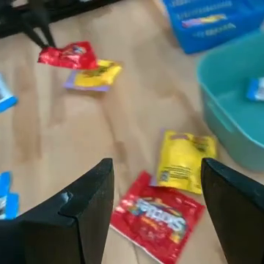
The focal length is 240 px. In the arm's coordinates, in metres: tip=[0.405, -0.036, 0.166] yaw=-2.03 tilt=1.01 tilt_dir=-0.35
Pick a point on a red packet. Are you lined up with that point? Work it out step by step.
Red packet: pixel (156, 216)
Going straight down, the gripper lands at: (178, 245)
Offset right in the picture ≈ -0.021 m
Offset up in the picture ≈ 0.029 m
Picture right, in the arm's axes = (cos(yaw), sin(yaw)) = (cos(-2.03), sin(-2.03)) = (-0.443, -0.896)
Picture up, in the arm's axes = (-sin(yaw), cos(yaw)) = (0.896, -0.443)
Move = offset right × picture right + offset up × picture up = -0.021 × (-0.443, -0.896) + 0.029 × (0.896, -0.443) = (0.035, 0.006) m
New position = tip + move = (0.405, -0.036) + (0.035, 0.006) = (0.440, -0.030) m
Distance to move = √(0.035² + 0.006²) = 0.036 m
Lined up (within 0.02 m)? 0.036 ≥ 0.02, so no
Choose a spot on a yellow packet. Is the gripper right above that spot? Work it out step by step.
Yellow packet: pixel (183, 161)
Going straight down, the gripper lands at: (178, 245)
Offset right in the picture ≈ 0.013 m
Offset up in the picture ≈ 0.084 m
Picture right, in the arm's axes = (cos(yaw), sin(yaw)) = (cos(-2.03), sin(-2.03)) = (-0.443, -0.896)
Picture up, in the arm's axes = (-sin(yaw), cos(yaw)) = (0.896, -0.443)
Move = offset right × picture right + offset up × picture up = 0.013 × (-0.443, -0.896) + 0.084 × (0.896, -0.443) = (0.070, -0.049) m
New position = tip + move = (0.405, -0.036) + (0.070, -0.049) = (0.475, -0.085) m
Distance to move = √(0.070² + (-0.049)²) = 0.085 m
Lined up (within 0.02 m)? 0.085 ≥ 0.02, so no
